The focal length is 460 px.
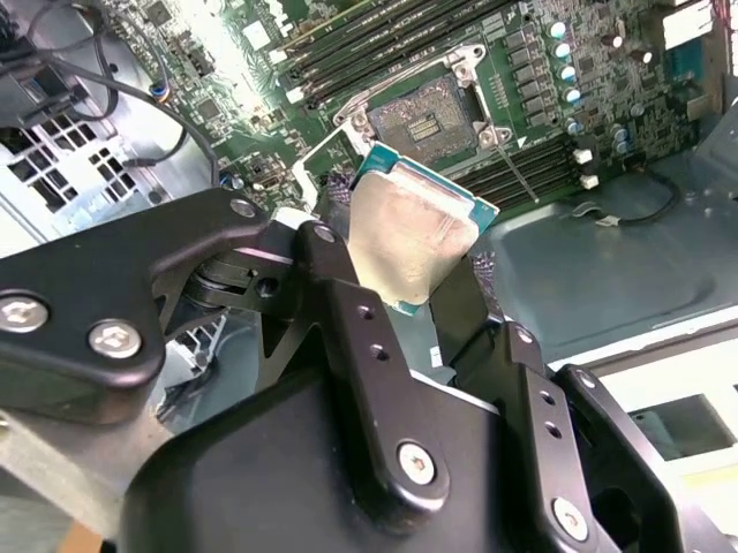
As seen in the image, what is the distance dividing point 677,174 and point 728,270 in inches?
3.60

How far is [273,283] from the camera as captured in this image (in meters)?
0.108

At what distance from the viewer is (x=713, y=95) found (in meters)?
0.261

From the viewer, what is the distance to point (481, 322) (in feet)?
0.417

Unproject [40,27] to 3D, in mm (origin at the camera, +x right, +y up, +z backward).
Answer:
(-190, 144, -264)

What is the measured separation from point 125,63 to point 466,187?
0.241 m

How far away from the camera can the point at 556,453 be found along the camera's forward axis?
7.9cm

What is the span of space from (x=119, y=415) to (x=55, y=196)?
26.1 centimetres

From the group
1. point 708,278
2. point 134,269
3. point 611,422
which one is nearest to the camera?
point 134,269

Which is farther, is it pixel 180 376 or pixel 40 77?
pixel 180 376

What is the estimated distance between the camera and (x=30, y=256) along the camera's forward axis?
0.217 feet

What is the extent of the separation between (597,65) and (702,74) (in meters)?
0.057

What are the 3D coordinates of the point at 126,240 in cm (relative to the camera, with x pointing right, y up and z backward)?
(-4.1, 0.6, -7.8)

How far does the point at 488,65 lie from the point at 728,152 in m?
0.138

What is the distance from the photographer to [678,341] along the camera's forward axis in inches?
8.10

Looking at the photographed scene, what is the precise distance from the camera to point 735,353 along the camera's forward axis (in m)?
0.206

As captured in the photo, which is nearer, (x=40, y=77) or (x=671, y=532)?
(x=671, y=532)

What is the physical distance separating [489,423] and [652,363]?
167 millimetres

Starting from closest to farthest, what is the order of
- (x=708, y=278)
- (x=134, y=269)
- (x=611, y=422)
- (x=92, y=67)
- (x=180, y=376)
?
(x=134, y=269), (x=611, y=422), (x=708, y=278), (x=92, y=67), (x=180, y=376)

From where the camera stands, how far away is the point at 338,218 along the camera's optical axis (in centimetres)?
13.1

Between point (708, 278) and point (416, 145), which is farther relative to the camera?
point (416, 145)

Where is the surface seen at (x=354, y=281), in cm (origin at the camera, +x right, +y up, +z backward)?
(-0.3, -0.2, -10.0)

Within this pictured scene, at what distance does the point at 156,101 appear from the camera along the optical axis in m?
0.285
